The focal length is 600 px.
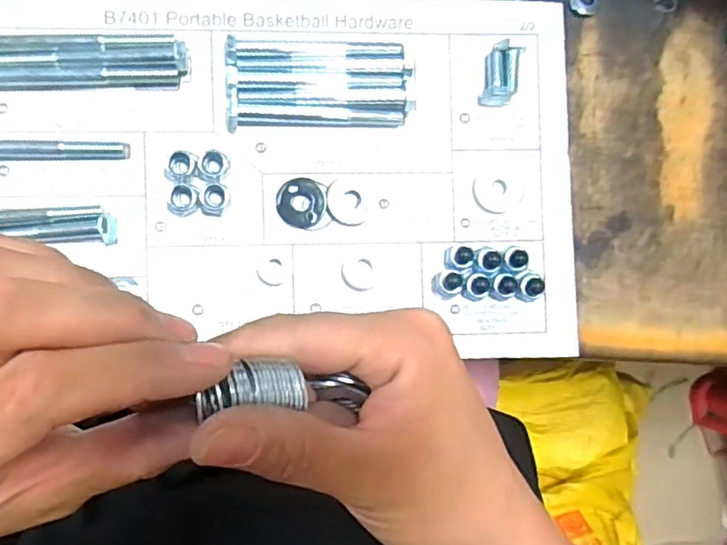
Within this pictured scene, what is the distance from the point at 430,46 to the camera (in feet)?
1.262

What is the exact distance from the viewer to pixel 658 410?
3.926ft

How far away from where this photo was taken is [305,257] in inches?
14.30

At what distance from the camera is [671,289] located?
40.7 centimetres

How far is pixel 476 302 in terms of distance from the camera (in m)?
0.380

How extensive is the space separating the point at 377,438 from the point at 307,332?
3.6 centimetres

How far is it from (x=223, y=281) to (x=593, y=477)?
77.9 cm

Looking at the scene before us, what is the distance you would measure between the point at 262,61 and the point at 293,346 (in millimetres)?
242

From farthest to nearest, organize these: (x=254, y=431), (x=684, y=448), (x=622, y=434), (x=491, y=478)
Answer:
(x=684, y=448), (x=622, y=434), (x=491, y=478), (x=254, y=431)

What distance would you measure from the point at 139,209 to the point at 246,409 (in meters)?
0.239

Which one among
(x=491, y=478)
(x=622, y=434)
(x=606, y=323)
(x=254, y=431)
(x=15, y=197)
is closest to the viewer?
(x=254, y=431)

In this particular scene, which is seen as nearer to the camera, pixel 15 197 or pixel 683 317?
pixel 15 197

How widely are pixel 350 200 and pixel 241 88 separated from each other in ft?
0.304

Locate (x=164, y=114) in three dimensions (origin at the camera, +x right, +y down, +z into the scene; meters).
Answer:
(-0.121, -0.095, 0.356)

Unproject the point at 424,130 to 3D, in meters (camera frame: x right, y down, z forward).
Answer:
(0.037, -0.088, 0.382)

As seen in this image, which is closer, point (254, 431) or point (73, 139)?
point (254, 431)

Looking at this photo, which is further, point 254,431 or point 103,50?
point 103,50

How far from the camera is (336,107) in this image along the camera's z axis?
369mm

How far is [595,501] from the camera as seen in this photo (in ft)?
3.160

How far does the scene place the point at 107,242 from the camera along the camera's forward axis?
34.3 cm

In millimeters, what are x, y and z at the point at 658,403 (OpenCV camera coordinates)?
(571, 257, 1199)

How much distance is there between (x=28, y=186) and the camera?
1.111 feet

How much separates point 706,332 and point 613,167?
0.124 meters
